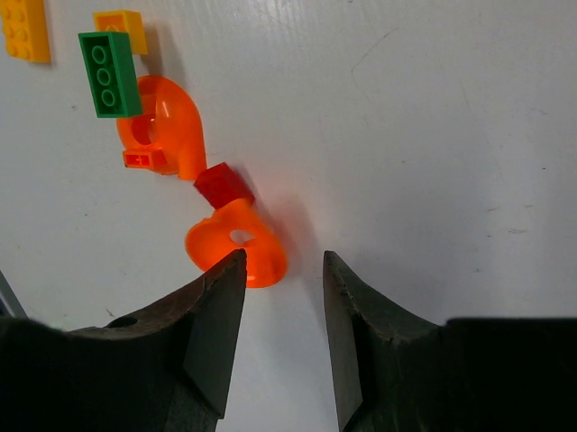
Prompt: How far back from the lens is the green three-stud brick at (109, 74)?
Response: 13.7 cm, roughly.

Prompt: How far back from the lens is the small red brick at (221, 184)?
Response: 15.7 cm, roughly.

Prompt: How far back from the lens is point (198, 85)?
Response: 15.8 cm, roughly.

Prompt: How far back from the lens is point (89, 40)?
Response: 13.7 cm, roughly.

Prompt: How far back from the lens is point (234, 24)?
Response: 14.3 cm, roughly.

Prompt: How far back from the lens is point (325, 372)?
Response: 20.0 cm, roughly.

